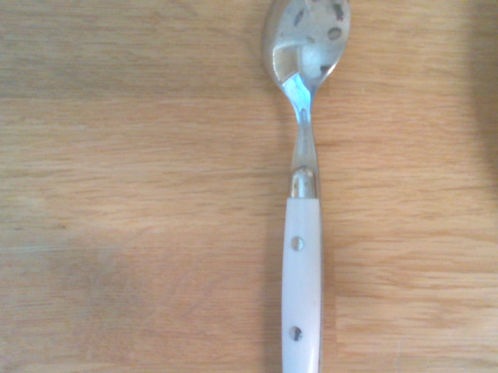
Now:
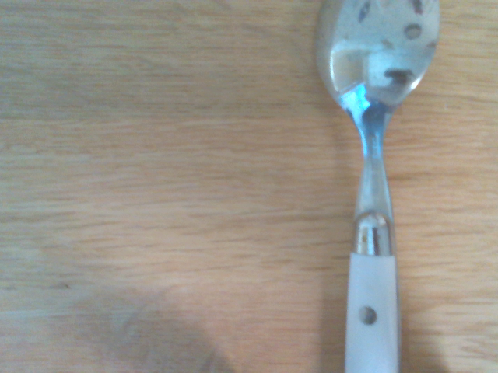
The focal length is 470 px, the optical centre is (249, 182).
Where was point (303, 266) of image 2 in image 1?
[252, 213]
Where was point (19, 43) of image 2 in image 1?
[35, 40]
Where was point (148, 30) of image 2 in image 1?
[134, 31]
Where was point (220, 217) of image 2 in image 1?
[187, 173]
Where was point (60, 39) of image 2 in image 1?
[66, 37]
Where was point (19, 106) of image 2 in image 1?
[33, 87]
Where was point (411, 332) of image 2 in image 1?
[336, 263]
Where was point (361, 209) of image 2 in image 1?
[295, 165]
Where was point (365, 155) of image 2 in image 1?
[298, 124]
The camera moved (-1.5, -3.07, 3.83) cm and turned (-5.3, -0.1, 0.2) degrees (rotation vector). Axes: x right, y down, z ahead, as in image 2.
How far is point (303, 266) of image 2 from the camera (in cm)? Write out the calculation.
Match in image 1: (252, 213)
Lens distortion: small
With the camera's turn undone = (252, 213) rotated by (5.3, 0.1, -0.2) degrees = (253, 169)
Disparity in y = 169 - 266 = -97 px
Pixels from centre = 169 - 182 = -13 px
Depth = (focal length × move down - pixels from centre × move ahead) / disparity = (470 × (-3.07) - (-13) × 3.83) / (-97) = (-1442.9 - (-49.79)) / (-97) = -1393.11 / (-97) = 14.4 cm
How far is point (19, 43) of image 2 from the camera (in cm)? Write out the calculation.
Match in image 1: (35, 40)
Lens distortion: small
With the camera's turn undone = (35, 40) rotated by (5.3, 0.1, -0.2) degrees = (28, -8)
Disparity in y = -8 - 43 = -51 px
Pixels from centre = -8 - 182 = -190 px
Depth = (focal length × move down - pixels from centre × move ahead) / disparity = (470 × (-3.07) - (-190) × 3.83) / (-51) = (-1442.9 - (-727.7)) / (-51) = -715.2 / (-51) = 14.0 cm
